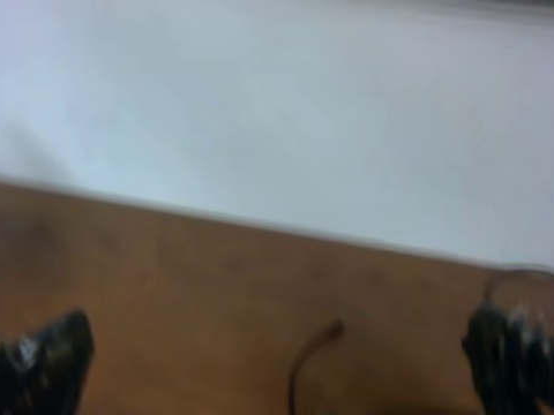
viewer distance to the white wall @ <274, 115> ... 22in
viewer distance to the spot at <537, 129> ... 20in
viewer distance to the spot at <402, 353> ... 18in
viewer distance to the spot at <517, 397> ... 3in
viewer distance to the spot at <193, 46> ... 20in
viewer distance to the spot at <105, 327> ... 18in
